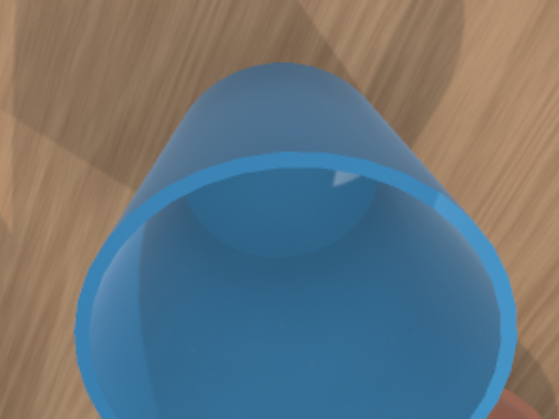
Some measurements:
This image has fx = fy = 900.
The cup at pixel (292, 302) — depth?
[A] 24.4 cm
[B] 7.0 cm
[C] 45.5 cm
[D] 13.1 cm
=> A
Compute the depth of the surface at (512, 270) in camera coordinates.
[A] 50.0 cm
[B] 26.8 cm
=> B
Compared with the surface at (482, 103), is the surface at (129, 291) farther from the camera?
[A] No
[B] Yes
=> A
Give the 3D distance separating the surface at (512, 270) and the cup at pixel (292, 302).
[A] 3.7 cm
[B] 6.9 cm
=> B
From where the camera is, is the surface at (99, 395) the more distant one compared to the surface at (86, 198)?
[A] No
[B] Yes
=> A
